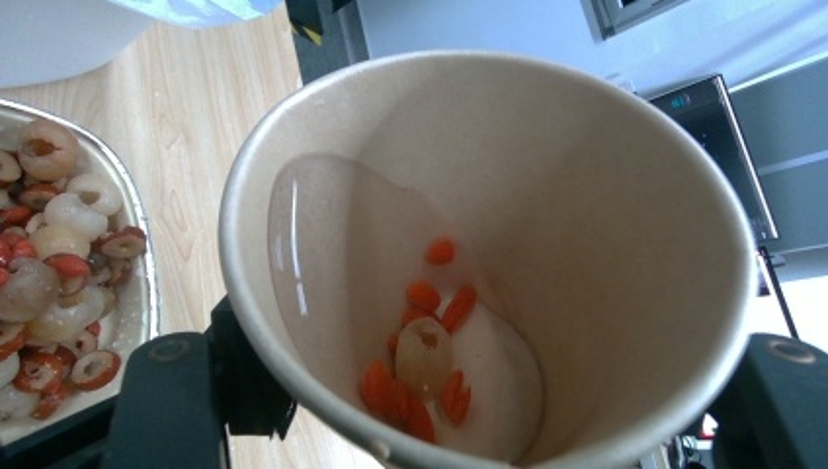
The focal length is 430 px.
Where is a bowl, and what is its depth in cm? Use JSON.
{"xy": [485, 149], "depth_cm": 11.8}
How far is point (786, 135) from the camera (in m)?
1.91
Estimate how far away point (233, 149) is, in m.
0.42
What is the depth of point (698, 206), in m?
0.08
